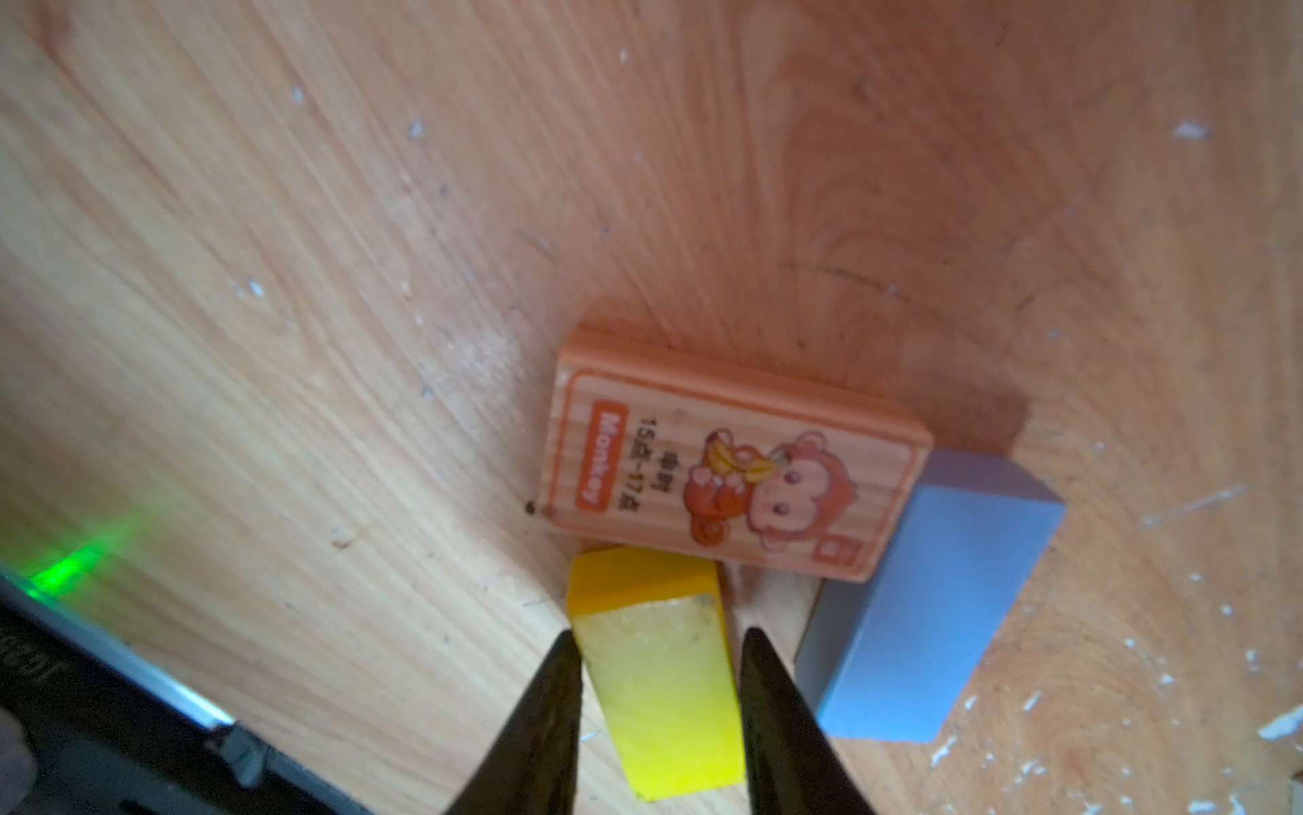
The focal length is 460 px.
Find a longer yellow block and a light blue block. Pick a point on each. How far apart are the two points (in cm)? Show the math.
Longer yellow block: pixel (645, 606), depth ≈ 8.5 cm
Light blue block: pixel (898, 635), depth ≈ 8.8 cm
Offset in the image plane ≈ 4.9 cm
Depth offset = 8.8 − 8.5 = 0.3 cm
Total distance = √(offset in the image plane² + depth offset²) = √(4.9² + 0.3²) = 4.9 cm
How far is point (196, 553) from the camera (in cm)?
9.1
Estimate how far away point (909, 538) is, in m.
0.080
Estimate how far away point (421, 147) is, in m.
0.067
